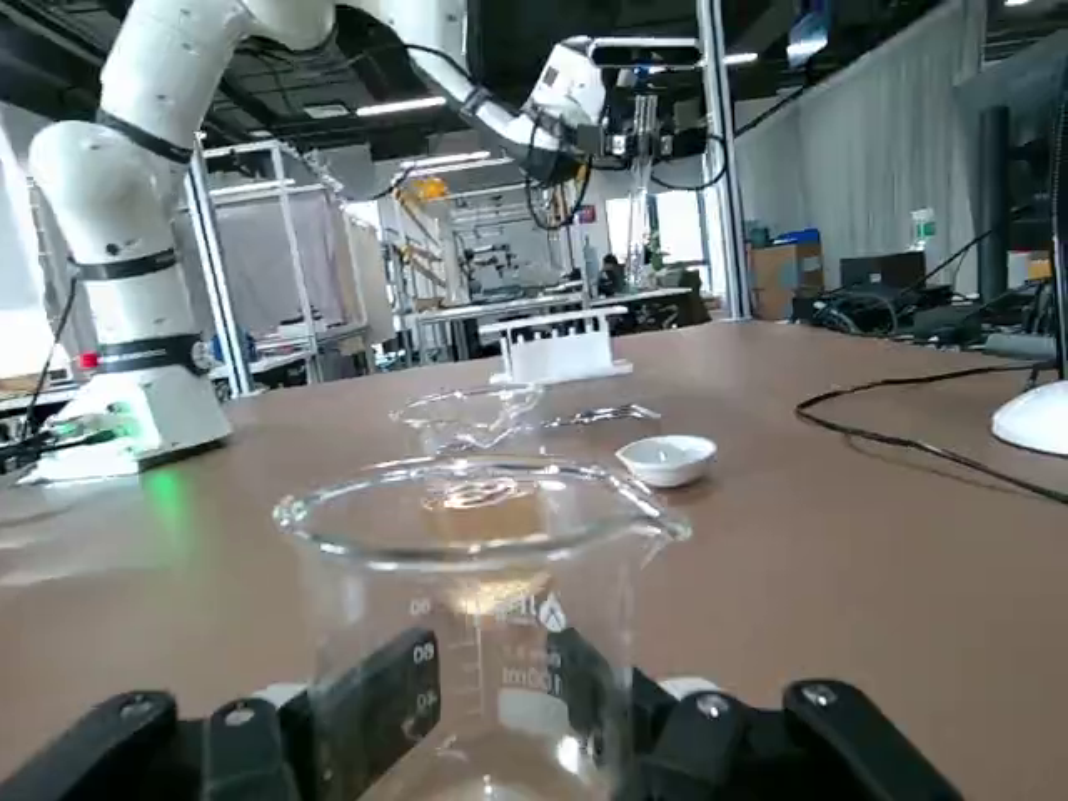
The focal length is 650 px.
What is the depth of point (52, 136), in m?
0.69
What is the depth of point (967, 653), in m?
0.23
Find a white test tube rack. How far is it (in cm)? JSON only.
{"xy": [551, 349], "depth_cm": 98.3}
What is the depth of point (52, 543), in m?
0.53
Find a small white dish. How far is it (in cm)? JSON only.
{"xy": [670, 463], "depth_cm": 45.4}
